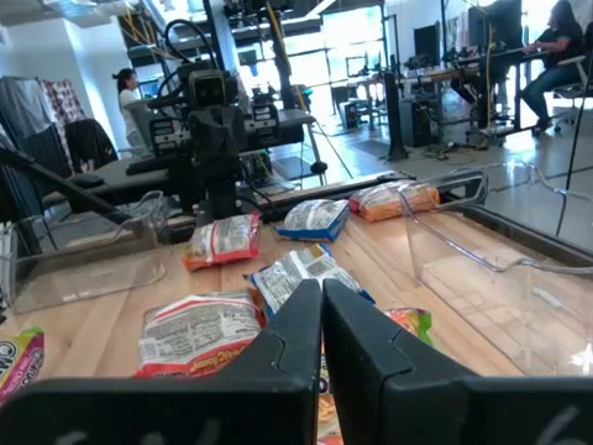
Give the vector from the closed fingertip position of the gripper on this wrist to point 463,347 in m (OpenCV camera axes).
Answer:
(0.141, 0.092, 0.246)

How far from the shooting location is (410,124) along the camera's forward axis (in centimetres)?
458.3

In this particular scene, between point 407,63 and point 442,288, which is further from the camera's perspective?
point 407,63

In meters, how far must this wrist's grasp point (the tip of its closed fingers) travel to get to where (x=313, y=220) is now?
0.536

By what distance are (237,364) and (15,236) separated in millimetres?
762

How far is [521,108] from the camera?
14.119ft

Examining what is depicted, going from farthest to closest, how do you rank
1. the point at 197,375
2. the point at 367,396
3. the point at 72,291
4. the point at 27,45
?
the point at 27,45, the point at 72,291, the point at 197,375, the point at 367,396

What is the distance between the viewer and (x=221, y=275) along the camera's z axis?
0.580 metres

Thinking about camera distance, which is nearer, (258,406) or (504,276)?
(258,406)

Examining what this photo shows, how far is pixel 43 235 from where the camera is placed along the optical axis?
716 mm

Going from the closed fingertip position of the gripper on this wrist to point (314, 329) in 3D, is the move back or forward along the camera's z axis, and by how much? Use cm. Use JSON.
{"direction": "back", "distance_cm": 3.5}

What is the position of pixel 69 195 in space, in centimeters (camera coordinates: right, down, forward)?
(-40.2, -4.7, 69.3)

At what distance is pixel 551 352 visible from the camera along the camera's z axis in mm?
333

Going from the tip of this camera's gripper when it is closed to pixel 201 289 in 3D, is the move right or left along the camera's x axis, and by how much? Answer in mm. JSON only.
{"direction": "left", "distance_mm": 138}

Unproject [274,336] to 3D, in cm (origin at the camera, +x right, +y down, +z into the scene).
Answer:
(-0.4, 2.0, 7.1)

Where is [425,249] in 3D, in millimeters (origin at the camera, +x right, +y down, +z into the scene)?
(176, 36, 551)

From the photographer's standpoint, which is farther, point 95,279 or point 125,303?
point 95,279

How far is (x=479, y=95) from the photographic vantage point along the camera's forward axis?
425.6 centimetres

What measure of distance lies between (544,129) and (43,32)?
5325mm

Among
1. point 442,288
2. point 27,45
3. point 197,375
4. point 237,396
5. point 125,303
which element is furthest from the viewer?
point 27,45

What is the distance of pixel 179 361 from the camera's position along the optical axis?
372mm

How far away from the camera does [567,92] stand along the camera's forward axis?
3.907 m

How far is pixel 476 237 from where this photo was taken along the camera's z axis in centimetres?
55.7

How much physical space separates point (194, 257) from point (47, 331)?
21.2cm

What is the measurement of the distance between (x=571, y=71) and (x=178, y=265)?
4.457m

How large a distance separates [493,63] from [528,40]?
406 millimetres

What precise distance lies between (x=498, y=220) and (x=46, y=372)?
1.958 ft
